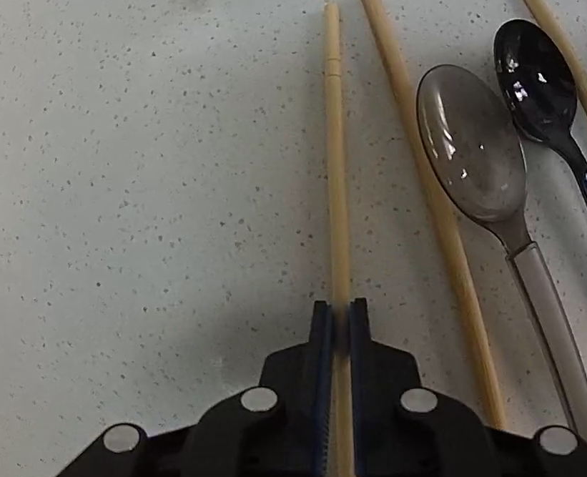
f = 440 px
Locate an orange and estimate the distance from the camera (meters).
The camera can't see the orange from here.
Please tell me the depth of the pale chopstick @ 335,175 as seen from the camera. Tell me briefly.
It's 0.132 meters away.
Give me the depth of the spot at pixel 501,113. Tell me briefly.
Looks like 0.120 meters.
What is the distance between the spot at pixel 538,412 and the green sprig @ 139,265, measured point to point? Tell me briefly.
I can't find the green sprig in this picture.
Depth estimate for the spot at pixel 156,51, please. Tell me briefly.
Roughly 0.140 meters.
